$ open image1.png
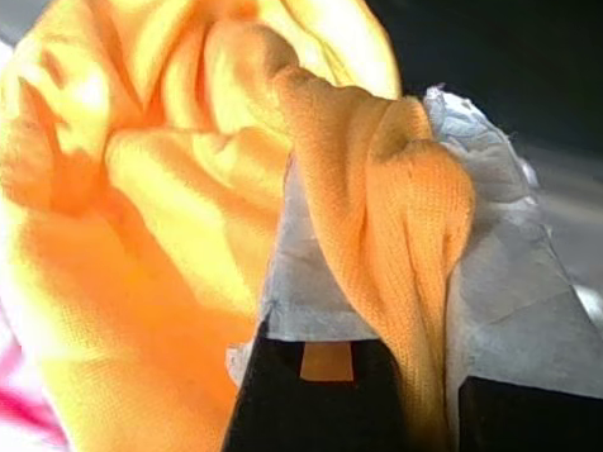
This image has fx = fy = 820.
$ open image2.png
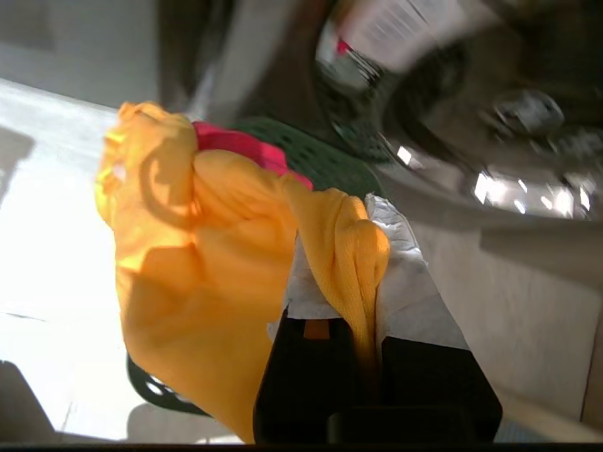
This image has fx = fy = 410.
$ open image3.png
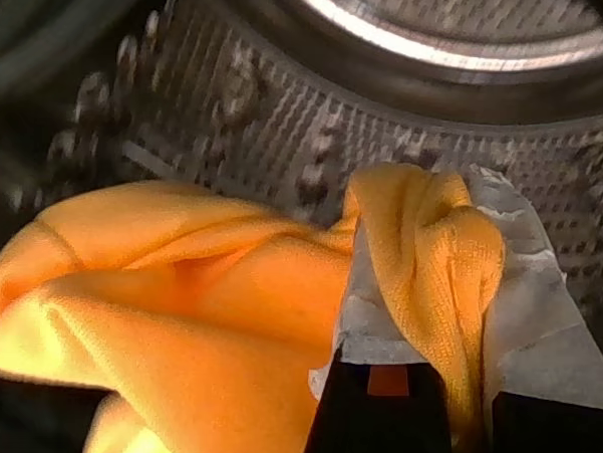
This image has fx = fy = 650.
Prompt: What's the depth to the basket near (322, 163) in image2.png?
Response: About 629 millimetres

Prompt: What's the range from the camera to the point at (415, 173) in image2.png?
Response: About 569 millimetres

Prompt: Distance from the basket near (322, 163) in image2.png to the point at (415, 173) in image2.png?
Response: About 145 millimetres

